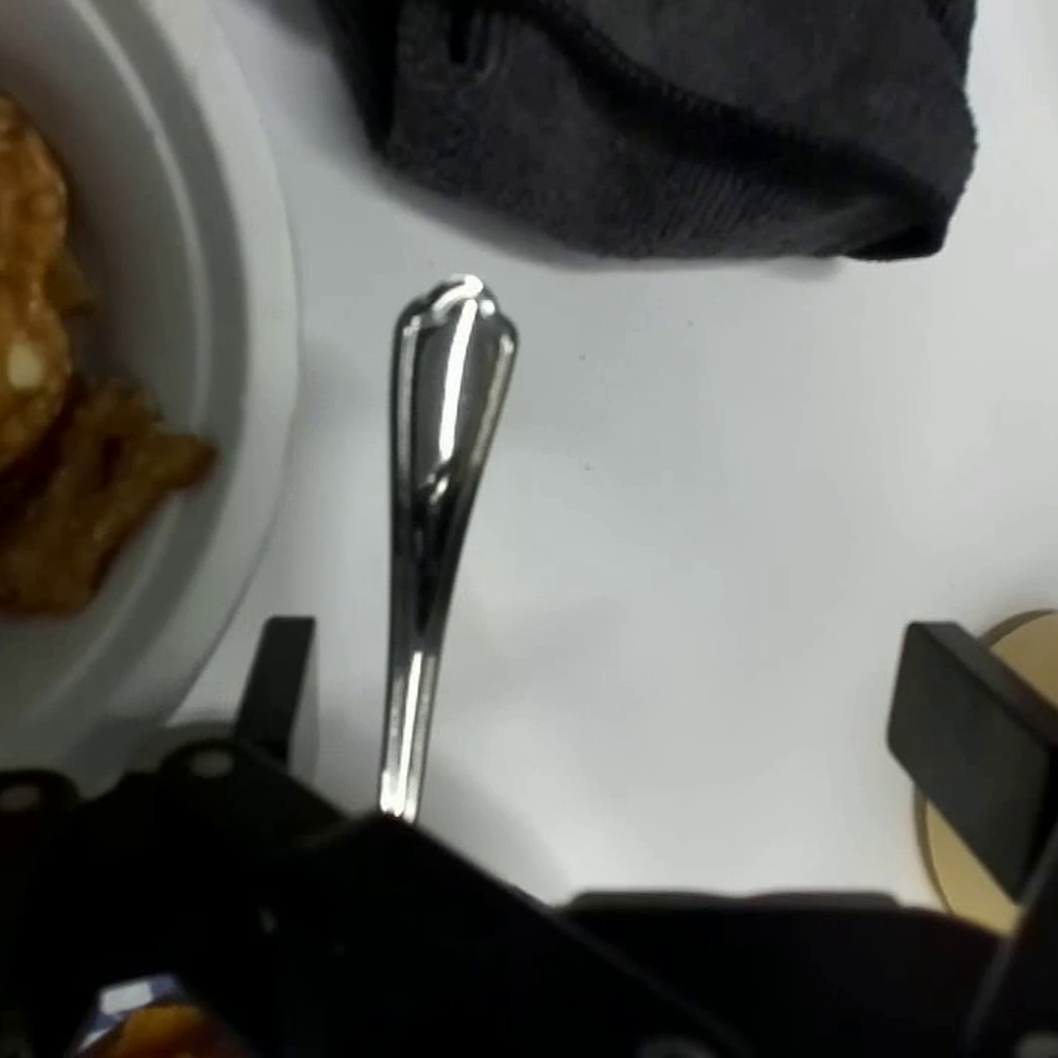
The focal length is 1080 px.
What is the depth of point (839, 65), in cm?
20.0
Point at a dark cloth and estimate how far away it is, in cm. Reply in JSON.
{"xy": [661, 127], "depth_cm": 20.3}
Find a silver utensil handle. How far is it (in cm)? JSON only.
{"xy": [453, 350], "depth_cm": 15.1}
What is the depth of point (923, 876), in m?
0.27
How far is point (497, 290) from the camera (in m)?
0.22
